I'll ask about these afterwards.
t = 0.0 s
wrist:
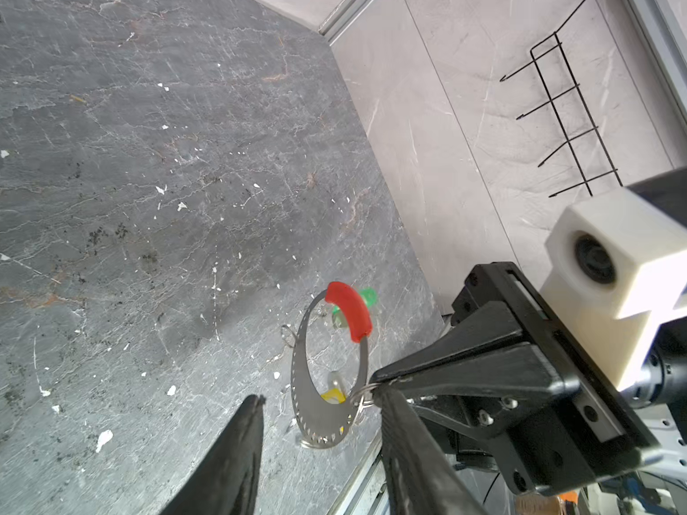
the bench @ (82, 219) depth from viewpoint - 237 mm
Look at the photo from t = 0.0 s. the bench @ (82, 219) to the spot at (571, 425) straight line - 353 mm
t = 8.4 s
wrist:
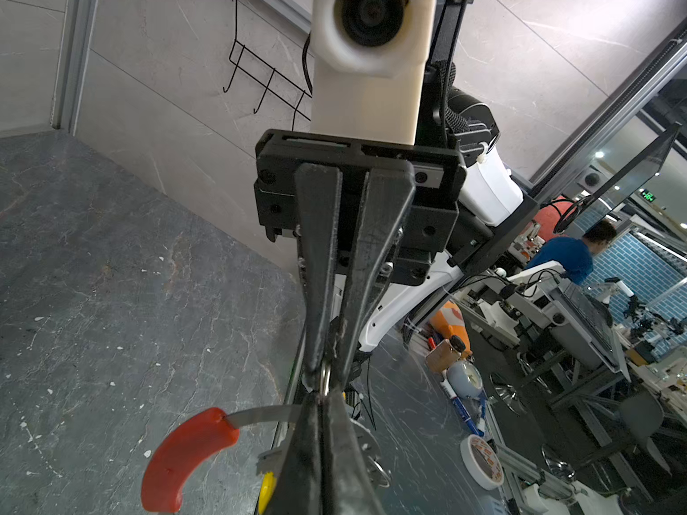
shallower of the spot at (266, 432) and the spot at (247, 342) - the spot at (266, 432)
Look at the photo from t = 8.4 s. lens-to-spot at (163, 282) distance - 535 mm
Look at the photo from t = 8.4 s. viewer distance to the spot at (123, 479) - 331 mm
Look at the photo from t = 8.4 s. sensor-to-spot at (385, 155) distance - 145 mm
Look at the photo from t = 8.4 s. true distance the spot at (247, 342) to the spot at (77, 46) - 708 mm
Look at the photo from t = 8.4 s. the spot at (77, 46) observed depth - 594 mm
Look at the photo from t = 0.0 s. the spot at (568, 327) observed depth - 162 mm
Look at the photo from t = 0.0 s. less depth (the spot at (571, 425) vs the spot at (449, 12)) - the spot at (571, 425)
